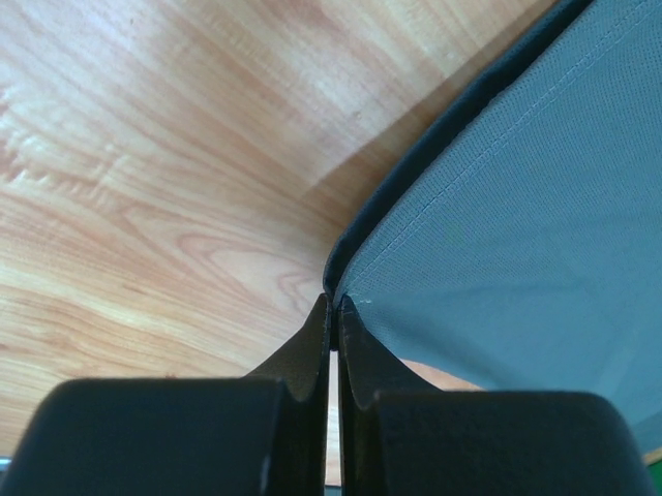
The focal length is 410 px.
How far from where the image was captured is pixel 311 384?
7.1cm

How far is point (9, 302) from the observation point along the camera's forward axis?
0.463ft

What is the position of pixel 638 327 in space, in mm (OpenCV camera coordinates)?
(198, 50, 263)

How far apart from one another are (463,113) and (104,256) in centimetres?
13.2

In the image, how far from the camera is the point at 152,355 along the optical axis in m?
0.18

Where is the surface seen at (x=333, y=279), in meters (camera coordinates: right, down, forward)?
(-0.002, 0.011, 0.153)

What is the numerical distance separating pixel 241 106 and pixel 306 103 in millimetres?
19

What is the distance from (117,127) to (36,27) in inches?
1.07

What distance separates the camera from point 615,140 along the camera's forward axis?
154 millimetres

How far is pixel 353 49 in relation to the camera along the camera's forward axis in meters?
0.12

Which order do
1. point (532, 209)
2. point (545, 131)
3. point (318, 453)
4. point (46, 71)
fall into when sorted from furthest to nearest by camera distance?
point (532, 209)
point (545, 131)
point (46, 71)
point (318, 453)

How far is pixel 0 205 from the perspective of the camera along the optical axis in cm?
11.9

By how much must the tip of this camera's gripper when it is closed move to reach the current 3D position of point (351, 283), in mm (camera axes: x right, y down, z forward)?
(6, -8, 7)

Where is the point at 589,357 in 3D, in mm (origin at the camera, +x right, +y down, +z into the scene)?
(170, 72, 270)

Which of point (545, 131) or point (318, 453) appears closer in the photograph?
point (318, 453)

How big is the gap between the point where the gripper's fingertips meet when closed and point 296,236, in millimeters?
30

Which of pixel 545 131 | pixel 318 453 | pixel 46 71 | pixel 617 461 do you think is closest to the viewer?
pixel 617 461

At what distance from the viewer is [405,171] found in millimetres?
142

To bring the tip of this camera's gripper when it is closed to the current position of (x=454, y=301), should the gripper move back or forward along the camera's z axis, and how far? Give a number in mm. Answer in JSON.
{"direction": "forward", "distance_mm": 37}

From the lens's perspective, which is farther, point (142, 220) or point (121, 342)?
point (121, 342)

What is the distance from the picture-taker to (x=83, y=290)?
146 mm

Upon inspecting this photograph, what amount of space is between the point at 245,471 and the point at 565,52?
0.483 feet

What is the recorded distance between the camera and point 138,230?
0.444 ft

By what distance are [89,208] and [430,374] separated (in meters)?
0.19

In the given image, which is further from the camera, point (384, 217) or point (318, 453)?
point (384, 217)

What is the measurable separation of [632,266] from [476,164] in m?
0.13

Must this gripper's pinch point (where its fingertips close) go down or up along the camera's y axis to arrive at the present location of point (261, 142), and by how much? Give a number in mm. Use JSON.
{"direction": "up", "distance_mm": 54}
